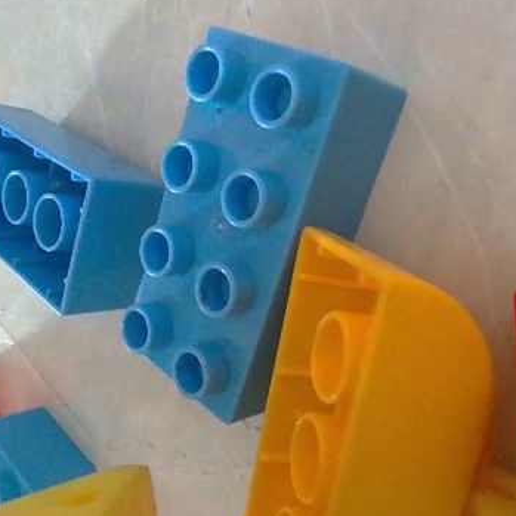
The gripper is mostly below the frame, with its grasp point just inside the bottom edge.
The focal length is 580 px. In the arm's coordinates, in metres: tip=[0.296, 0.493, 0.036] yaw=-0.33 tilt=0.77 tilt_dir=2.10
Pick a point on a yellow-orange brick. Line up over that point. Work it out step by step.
Yellow-orange brick: at (367, 453)
Spot straight below the gripper: (295, 494)
Offset right in the image ≈ 0.019 m
Offset up in the image ≈ 0.013 m
Image right, in the arm's axes = (cos(yaw), sin(yaw)) = (cos(-0.33), sin(-0.33)) = (0.946, -0.324)
Image up, in the arm's axes = (-sin(yaw), cos(yaw)) = (0.324, 0.946)
Move = offset right × image right + offset up × image up = 0.019 × (0.946, -0.324) + 0.013 × (0.324, 0.946) = (0.022, 0.006) m
New position = tip + move = (0.296, 0.493) + (0.022, 0.006) = (0.318, 0.499) m
Length of the move = √(0.022² + 0.006²) = 0.023 m
Already lined up (within 0.02 m)? 0.023 ≥ 0.02, so no
